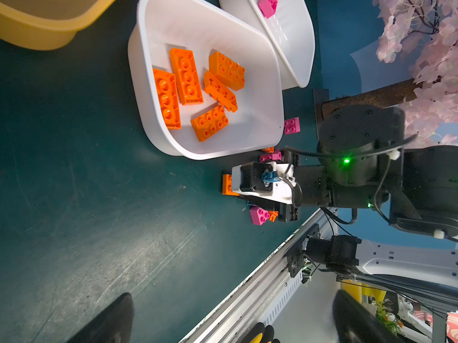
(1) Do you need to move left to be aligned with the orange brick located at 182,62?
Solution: Yep.
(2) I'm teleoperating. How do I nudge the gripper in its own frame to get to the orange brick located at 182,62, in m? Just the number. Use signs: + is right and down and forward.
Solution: -0.064, -0.108, 0.242
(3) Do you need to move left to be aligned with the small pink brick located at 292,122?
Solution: Nope.
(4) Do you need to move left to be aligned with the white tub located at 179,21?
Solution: Yep.
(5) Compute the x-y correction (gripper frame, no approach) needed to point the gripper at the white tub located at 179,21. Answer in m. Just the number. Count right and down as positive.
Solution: -0.063, -0.148
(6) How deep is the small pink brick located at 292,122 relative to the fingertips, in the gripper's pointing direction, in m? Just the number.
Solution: 0.418
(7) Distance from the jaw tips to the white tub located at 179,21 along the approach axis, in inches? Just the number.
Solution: 9.3
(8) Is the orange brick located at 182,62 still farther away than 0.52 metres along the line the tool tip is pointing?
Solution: Nope.
